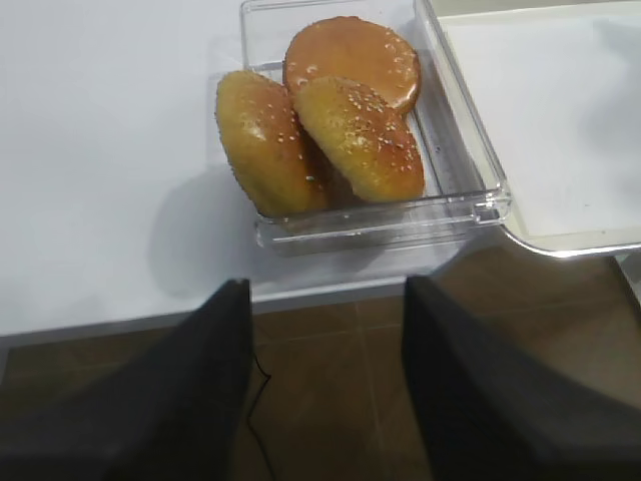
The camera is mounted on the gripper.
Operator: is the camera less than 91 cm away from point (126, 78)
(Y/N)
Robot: Y
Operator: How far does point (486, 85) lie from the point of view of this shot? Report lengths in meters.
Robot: 0.363 m
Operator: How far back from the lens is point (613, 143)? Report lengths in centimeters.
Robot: 33.3 cm
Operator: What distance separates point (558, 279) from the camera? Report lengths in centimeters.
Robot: 116.5 cm
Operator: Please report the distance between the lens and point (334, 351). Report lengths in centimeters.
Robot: 108.8 cm
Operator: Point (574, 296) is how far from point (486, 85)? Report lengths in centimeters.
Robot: 95.1 cm
